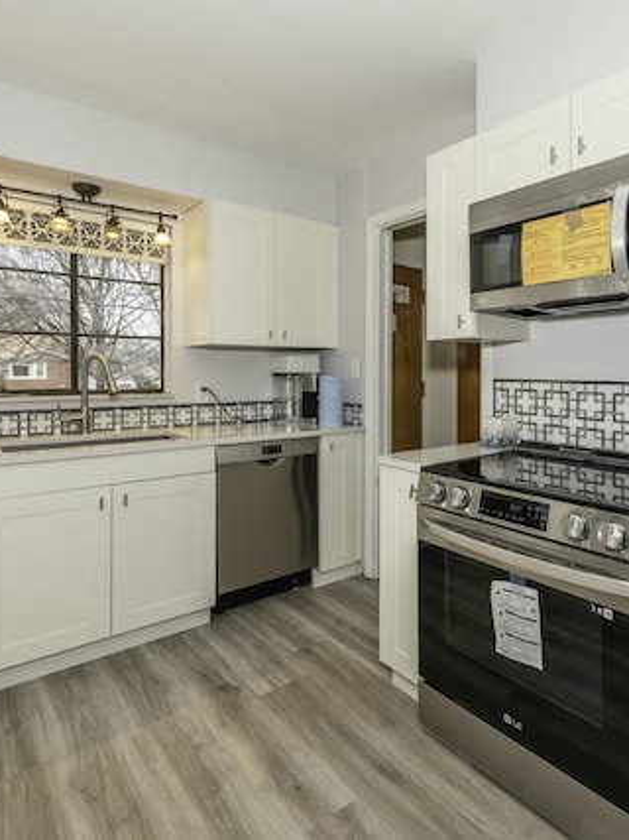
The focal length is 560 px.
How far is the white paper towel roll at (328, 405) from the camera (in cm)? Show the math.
Edge pixels: (330, 374), (330, 429)
Physical size ≈ 34.0 cm
Apparent size = 429 - 374 = 55 px
Depth = focal length * physical size / apparent size = 560 * 34.0 / 55 = 346.2 cm
